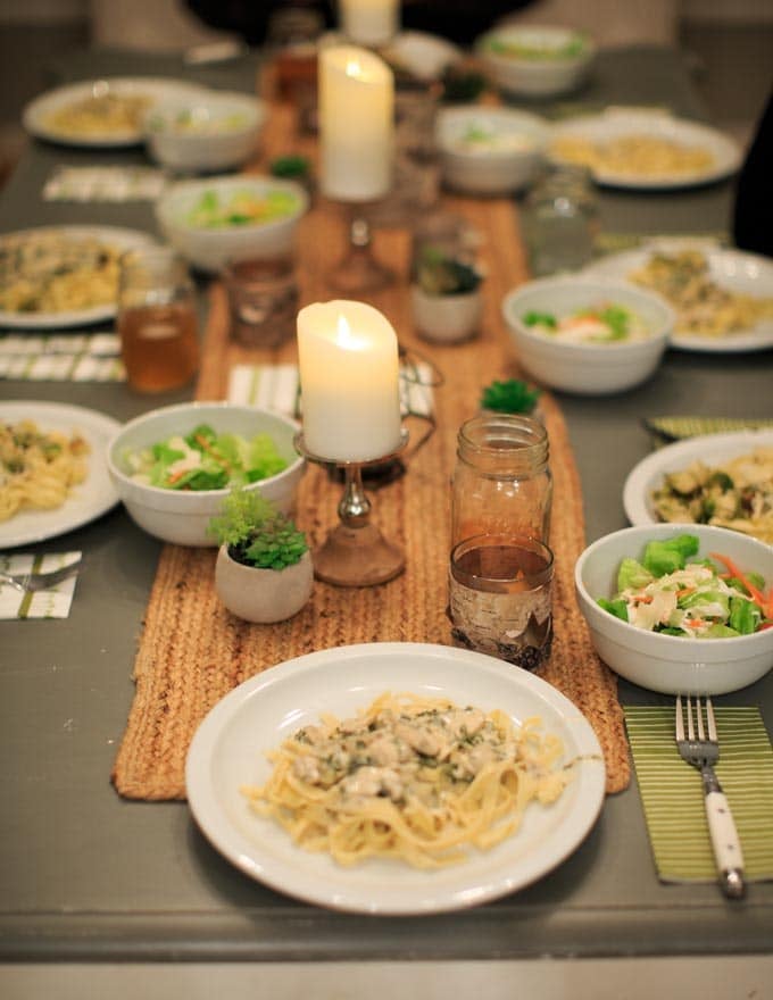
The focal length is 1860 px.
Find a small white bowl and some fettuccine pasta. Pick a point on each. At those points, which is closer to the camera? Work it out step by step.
Small white bowl: pixel (202, 502), depth ≈ 145.3 cm
Fettuccine pasta: pixel (410, 782), depth ≈ 118.8 cm
Compare the depths: 118.8 < 145.3
Closer: fettuccine pasta
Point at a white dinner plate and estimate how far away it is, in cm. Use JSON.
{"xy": [346, 693], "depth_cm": 131.0}
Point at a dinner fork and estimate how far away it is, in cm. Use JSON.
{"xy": [713, 792], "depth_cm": 122.7}
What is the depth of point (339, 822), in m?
1.170
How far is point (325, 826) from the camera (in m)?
1.176
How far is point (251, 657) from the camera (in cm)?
138.3
